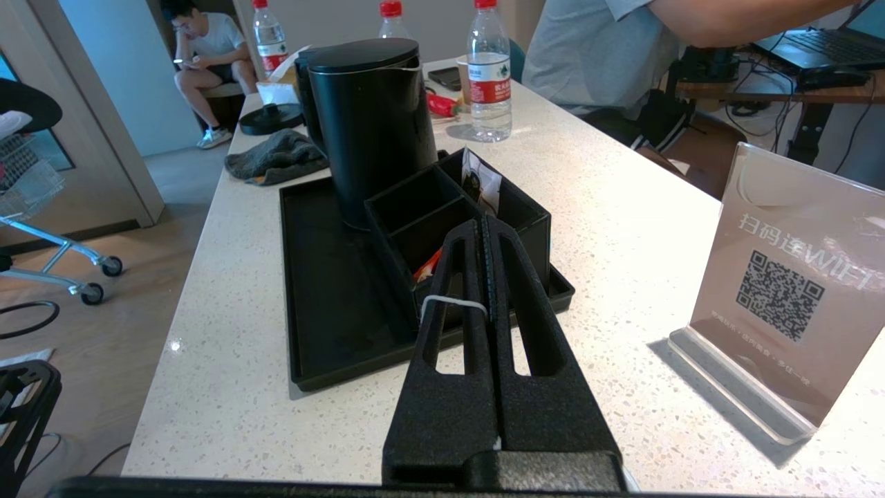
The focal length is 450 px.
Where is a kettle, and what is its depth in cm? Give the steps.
Position in the image: (369, 125)
Endpoints: (324, 142), (431, 123)
Apparent size = √((431 - 324)² + (142 - 123)²) = 109 px
True size ≈ 11.8 cm
Distance from the camera = focal length × true size / apparent size = 450 × 11.8 / 109 = 48.7 cm
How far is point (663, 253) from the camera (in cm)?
43.3
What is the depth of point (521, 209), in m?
0.368
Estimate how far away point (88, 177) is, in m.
2.161
